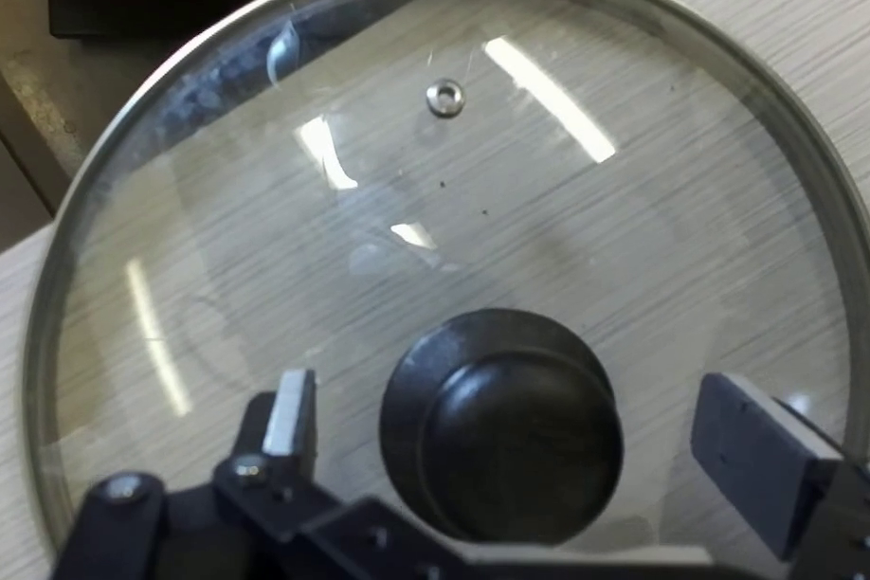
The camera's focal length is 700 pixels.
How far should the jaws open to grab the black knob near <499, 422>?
5.4 cm
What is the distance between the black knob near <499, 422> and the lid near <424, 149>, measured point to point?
8.8 cm
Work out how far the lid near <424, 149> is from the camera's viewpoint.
20.0 cm
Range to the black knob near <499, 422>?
14.8 cm
